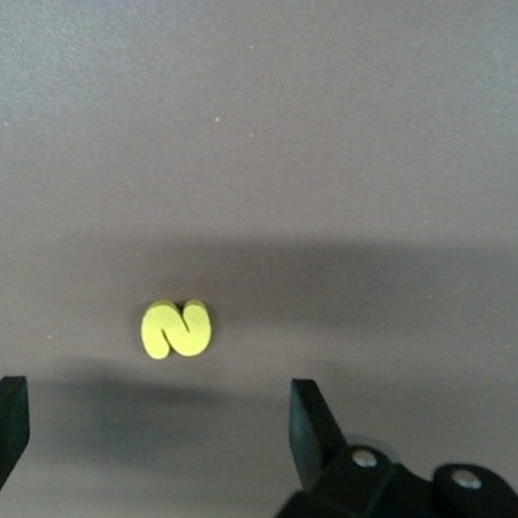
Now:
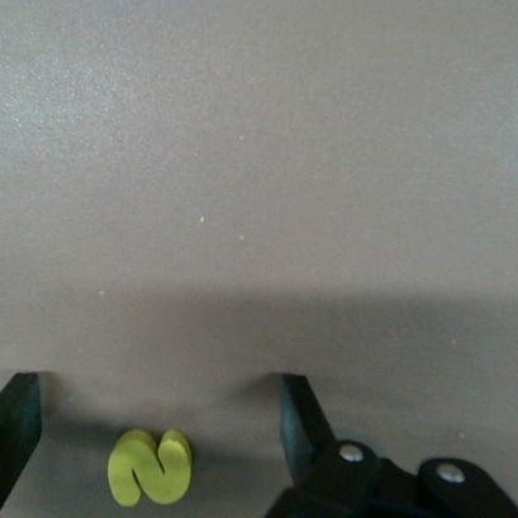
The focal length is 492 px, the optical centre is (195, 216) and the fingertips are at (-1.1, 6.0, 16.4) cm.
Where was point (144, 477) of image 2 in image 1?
[172, 335]
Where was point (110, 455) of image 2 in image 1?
[143, 319]
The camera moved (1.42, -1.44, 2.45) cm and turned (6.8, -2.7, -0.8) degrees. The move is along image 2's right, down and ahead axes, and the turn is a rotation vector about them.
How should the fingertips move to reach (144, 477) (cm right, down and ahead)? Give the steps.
Match in image 1: (172, 335)
Lens distortion: small
Without the rotation = (172, 335) rotated by (-6.8, 2.7, 0.8) degrees = (193, 399)
Parallax in y = 399 - 477 = -78 px
Pixels from centre = 399 - 216 = 183 px
Depth = (focal length * move down - pixels from centre * move ahead) / parallax = (492 * (-1.44) - 183 * 2.45) / (-78) = (-708.48 - 448.35) / (-78) = -1156.83 / (-78) = 14.8 cm
Right of the camera = (x - centre x) * depth / focal length = (144 - 195) * 14.8 / 492 = -1.5 cm
Down from the camera = (y - centre y) * depth / focal length = (477 - 216) * 14.8 / 492 = 7.9 cm
From the fingertips = (right, down, depth) - fingertips = (-1.5, 7.9, 14.8) - (-1.1, 6.0, 16.4) = (-0.4, 1.9, -1.6) cm
Between the fingers? no
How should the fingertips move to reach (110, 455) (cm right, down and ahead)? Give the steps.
Match in image 1: (143, 319)
Lens distortion: small
Without the rotation = (143, 319) rotated by (-6.8, 2.7, 0.8) degrees = (163, 381)
Parallax in y = 381 - 455 = -74 px
Pixels from centre = 381 - 216 = 165 px
Depth = (focal length * move down - pixels from centre * move ahead) / parallax = (492 * (-1.44) - 165 * 2.45) / (-74) = (-708.48 - 404.25) / (-74) = -1112.73 / (-74) = 15.0 cm
Right of the camera = (x - centre x) * depth / focal length = (110 - 195) * 15.0 / 492 = -2.6 cm
Down from the camera = (y - centre y) * depth / focal length = (455 - 216) * 15.0 / 492 = 7.3 cm
From the fingertips = (right, down, depth) - fingertips = (-2.6, 7.3, 15.0) - (-1.1, 6.0, 16.4) = (-1.5, 1.3, -1.4) cm
Between the fingers? maybe
